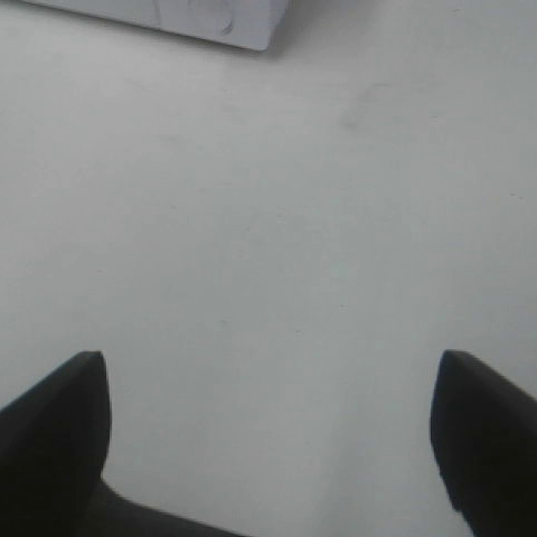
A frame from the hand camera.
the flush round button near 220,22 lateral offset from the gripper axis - Left: 3 centimetres
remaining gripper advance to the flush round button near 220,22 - 38 centimetres
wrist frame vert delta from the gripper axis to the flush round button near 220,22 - Up: 8 centimetres
